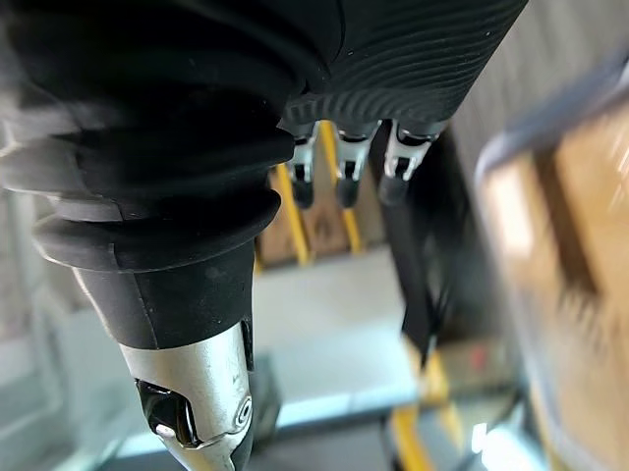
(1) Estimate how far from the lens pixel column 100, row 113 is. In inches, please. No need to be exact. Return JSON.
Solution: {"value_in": 2}
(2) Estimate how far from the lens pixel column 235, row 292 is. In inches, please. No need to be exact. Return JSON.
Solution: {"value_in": 3}
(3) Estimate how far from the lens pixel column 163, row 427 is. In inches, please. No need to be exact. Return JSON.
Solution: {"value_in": 3}
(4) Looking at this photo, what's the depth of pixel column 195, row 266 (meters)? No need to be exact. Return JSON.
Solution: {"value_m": 0.07}
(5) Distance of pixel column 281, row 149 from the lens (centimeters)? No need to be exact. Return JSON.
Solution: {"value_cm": 7}
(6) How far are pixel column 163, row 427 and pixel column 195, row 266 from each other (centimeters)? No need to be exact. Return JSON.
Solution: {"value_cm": 5}
